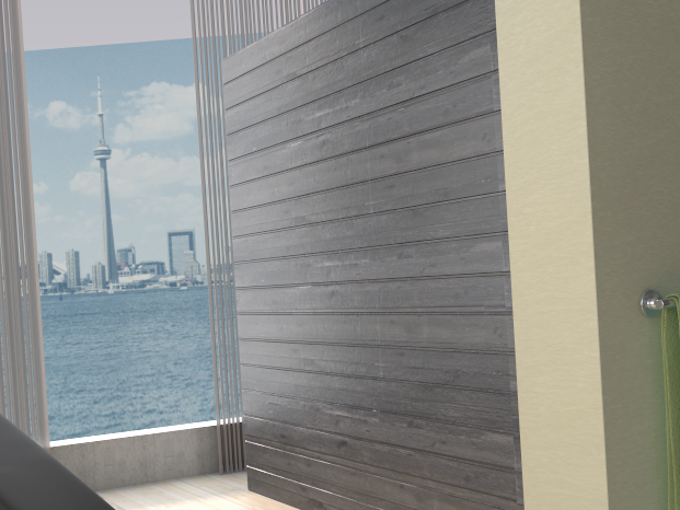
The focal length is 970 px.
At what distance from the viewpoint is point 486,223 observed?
10.4ft

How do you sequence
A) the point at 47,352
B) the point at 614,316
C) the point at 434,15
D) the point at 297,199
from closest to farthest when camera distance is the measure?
the point at 614,316 < the point at 434,15 < the point at 297,199 < the point at 47,352

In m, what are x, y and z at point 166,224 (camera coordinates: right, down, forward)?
(-6.09, -1.06, 33.91)

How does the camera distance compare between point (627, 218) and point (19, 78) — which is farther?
point (19, 78)

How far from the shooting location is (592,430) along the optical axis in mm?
1610

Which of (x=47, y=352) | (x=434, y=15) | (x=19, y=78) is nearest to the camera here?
(x=434, y=15)

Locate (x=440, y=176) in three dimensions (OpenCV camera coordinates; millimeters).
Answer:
(340, -265, 3365)

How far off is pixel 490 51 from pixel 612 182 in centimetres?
159

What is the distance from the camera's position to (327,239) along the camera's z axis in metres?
4.02

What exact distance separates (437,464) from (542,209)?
193 centimetres

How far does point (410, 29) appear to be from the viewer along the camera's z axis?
349 cm

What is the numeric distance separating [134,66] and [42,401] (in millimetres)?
30785

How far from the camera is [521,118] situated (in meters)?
1.73

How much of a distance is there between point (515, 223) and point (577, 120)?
0.73ft

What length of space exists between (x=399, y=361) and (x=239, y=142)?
1.59 metres

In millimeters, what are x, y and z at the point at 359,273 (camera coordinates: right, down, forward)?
(75, 72, 3823)

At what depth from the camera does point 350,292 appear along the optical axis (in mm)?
3884

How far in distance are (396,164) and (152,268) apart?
31.0 metres

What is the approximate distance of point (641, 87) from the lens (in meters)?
1.67

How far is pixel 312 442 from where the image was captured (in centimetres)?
420

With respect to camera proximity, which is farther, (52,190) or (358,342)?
(52,190)

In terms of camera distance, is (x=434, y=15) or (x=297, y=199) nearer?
(x=434, y=15)

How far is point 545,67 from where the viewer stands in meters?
1.68
